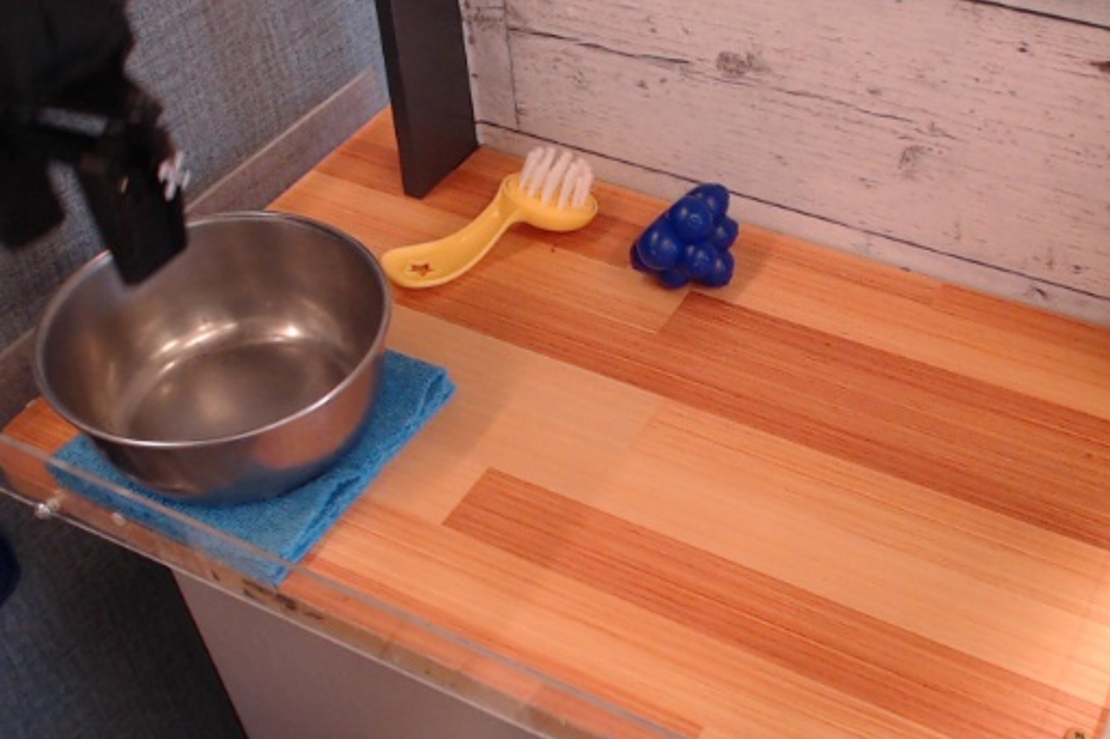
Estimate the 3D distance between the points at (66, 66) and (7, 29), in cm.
2.3
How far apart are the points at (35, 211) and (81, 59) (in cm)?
7.3
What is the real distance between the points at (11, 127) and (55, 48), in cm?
3.8
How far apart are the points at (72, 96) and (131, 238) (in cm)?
4.5
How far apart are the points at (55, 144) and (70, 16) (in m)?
0.040
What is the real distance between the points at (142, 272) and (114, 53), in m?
0.069
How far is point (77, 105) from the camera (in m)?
0.392
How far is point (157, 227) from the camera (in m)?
0.433
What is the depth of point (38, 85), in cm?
39.5
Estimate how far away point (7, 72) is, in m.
0.390
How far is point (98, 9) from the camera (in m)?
0.408
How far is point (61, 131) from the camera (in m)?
0.417
